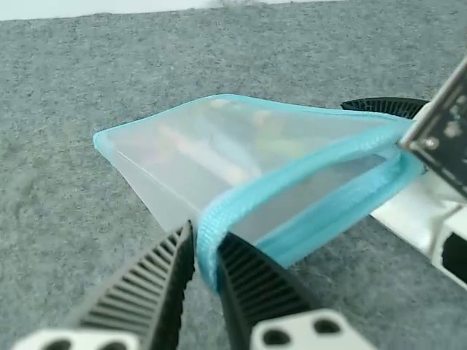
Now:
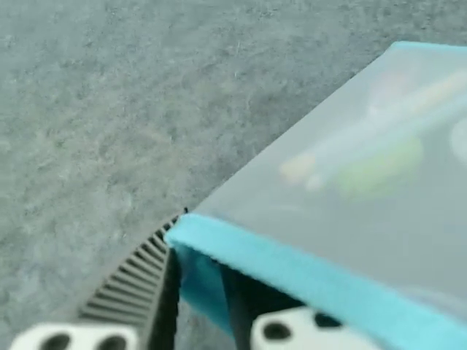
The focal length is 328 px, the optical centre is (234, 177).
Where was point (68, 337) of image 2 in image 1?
on the gripper
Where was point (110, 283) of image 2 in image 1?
on the gripper
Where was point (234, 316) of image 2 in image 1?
on the gripper
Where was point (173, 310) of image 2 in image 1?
on the gripper
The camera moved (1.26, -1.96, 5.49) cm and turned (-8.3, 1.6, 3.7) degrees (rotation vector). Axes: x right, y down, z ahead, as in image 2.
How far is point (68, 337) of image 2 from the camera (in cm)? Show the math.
Match in image 1: it moves with the camera, so can't triangulate
Depth ≈ 7.0 cm
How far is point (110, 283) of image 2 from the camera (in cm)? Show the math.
Match in image 1: it moves with the camera, so can't triangulate
Depth ≈ 8.9 cm
